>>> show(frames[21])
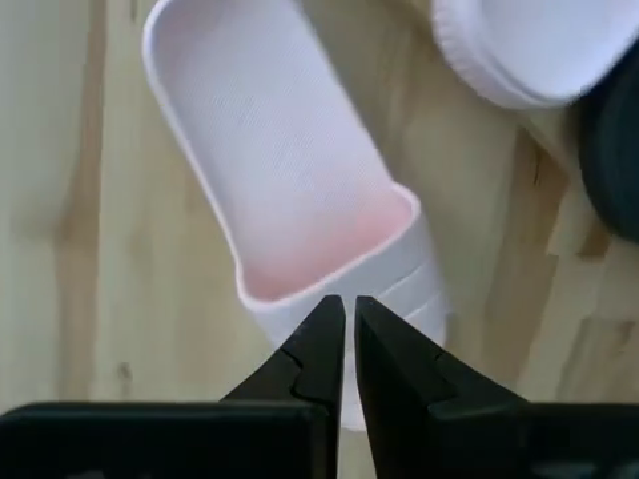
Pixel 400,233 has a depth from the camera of twenty centimetres.
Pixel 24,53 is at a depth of twenty centimetres.
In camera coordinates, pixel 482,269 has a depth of twenty-seven centimetres.
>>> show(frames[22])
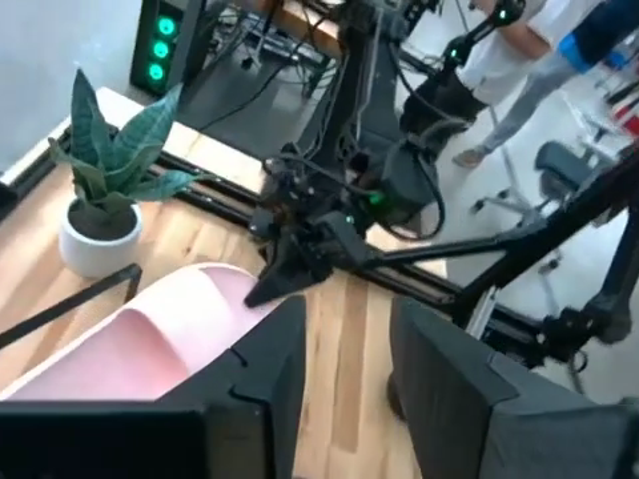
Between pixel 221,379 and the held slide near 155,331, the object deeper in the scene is the held slide near 155,331.
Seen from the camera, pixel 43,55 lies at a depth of two hundred eighteen centimetres.
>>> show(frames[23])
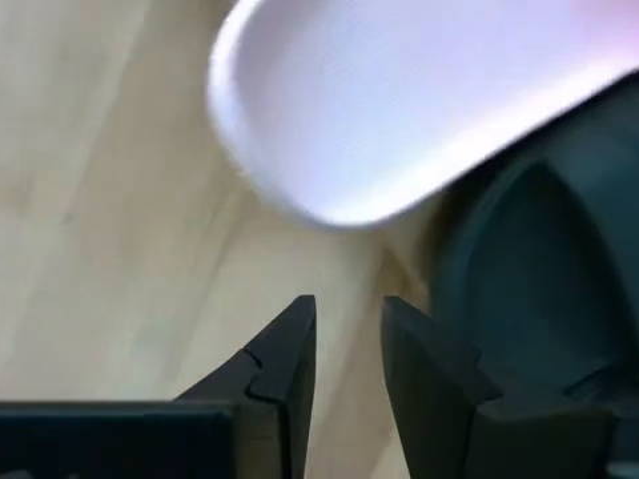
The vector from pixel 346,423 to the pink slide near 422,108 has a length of seventeen centimetres.
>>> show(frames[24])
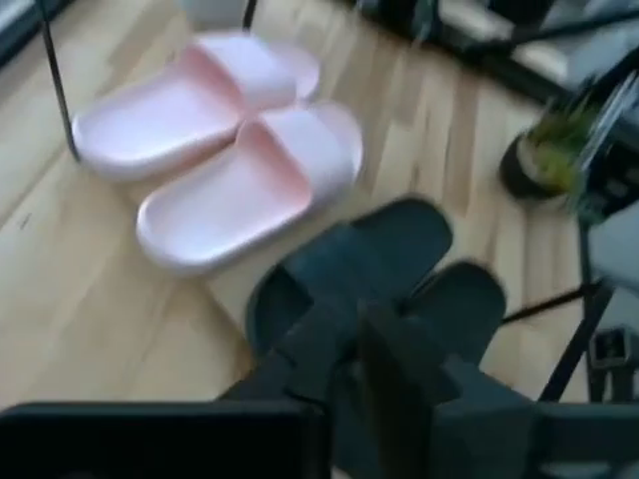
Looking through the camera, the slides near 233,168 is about thirty-nine centimetres away.
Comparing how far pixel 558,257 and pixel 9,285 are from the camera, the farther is pixel 558,257.
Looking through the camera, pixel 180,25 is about fifty-four centimetres away.
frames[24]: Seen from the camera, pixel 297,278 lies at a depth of thirty-four centimetres.
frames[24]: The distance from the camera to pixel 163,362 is thirty-six centimetres.
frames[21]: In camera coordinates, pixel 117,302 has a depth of twenty-five centimetres.
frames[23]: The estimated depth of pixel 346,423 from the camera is twenty-two centimetres.
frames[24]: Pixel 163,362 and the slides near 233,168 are eighteen centimetres apart.
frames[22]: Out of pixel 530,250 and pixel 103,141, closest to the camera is pixel 103,141.
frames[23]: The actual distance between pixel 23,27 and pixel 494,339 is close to twenty-one centimetres.
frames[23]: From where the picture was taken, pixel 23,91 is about seventeen centimetres away.
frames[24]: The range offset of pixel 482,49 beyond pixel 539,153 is fifteen centimetres.
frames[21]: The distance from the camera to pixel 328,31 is twenty-two centimetres.
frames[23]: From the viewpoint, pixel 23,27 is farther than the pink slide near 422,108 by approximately four centimetres.
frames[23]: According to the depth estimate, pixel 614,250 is fourteen centimetres from the camera.
